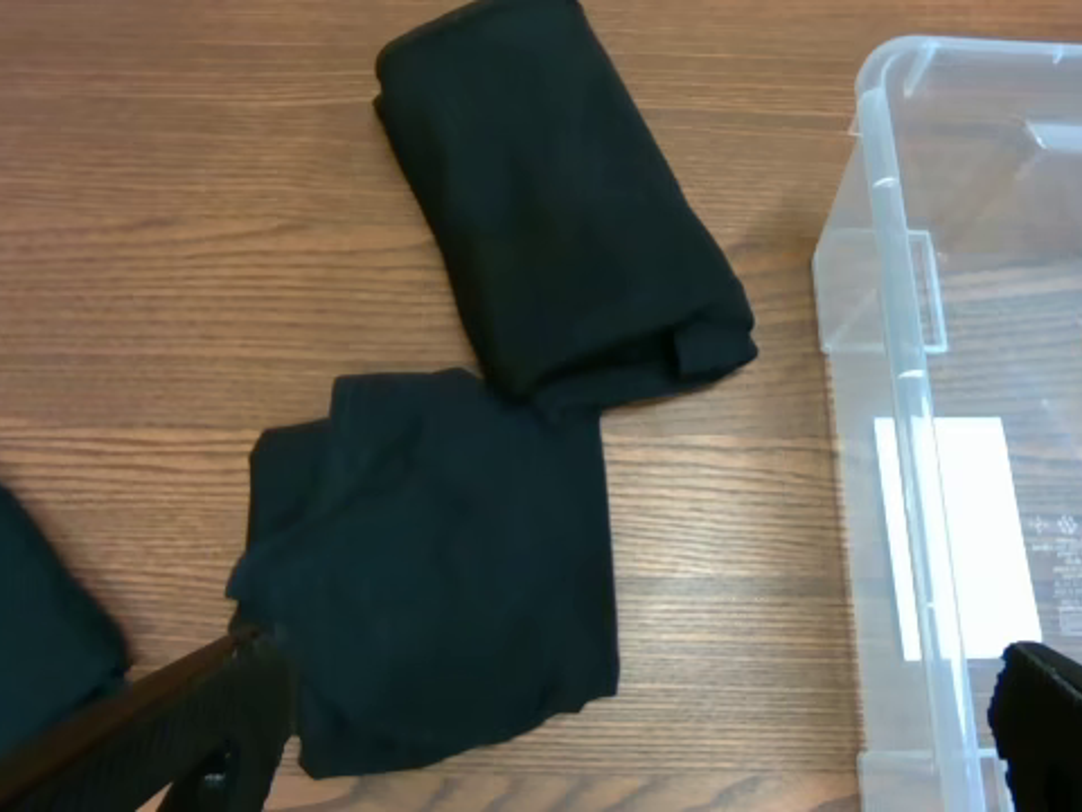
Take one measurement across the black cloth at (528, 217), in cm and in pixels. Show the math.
Physical size ~ 12.4 cm
Edges: (442, 253), (665, 162)
Size in pixels = sqrt((665 - 442)**2 + (253 - 162)**2) = 241 px
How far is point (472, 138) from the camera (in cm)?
36.9
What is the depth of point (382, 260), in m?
0.407
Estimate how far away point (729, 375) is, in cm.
40.0
